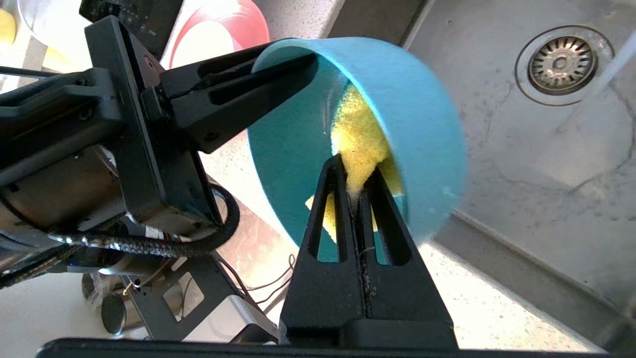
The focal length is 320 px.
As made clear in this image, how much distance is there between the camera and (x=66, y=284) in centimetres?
166.6

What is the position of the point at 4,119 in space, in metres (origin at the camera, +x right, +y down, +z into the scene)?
(-0.127, -0.025, 0.127)

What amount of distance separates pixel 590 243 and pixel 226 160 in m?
0.541

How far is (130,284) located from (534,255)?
645 millimetres

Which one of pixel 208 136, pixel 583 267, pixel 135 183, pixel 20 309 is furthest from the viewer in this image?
pixel 20 309

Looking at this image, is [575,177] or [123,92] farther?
[575,177]

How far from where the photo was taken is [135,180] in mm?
133

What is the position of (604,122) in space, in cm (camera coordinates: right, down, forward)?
(40.6, -8.3, 44.7)

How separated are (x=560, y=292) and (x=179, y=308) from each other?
0.571m

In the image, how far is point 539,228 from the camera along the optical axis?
477 millimetres

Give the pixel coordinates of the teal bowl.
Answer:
(417, 109)

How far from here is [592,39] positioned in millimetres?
457

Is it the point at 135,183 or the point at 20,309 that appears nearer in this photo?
the point at 135,183

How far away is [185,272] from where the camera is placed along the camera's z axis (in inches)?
20.53

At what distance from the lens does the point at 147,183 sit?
13.2cm

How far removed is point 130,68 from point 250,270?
60.04 inches

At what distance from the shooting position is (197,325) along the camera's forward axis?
1.593ft

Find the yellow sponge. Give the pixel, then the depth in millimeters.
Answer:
[357, 139], 117 millimeters

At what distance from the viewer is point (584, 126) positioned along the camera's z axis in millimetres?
458
